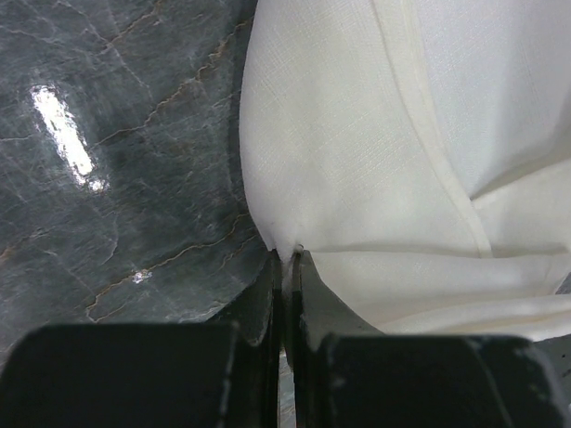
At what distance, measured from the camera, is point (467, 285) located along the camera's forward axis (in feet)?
0.68

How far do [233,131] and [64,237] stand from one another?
0.07 meters

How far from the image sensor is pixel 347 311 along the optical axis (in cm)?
8.5

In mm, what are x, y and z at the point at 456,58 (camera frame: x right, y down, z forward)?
(74, -68, 156)

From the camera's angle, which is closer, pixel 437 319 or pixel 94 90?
pixel 94 90

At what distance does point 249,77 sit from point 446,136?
97mm

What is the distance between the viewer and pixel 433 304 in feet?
0.67

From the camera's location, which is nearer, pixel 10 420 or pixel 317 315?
pixel 10 420

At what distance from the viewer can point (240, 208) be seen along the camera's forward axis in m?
0.15

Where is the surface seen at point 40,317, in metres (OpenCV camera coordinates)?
(-0.091, 0.038, 0.136)

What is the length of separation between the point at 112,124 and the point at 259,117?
5.0 cm

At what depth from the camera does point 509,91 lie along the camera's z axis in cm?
17.2

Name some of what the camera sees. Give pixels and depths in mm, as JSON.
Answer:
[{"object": "napkin", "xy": [362, 138], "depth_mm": 155}]

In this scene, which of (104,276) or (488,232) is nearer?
(104,276)

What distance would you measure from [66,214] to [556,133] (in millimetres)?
236

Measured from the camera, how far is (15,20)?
0.339 ft

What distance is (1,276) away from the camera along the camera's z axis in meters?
0.13

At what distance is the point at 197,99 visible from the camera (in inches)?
5.01
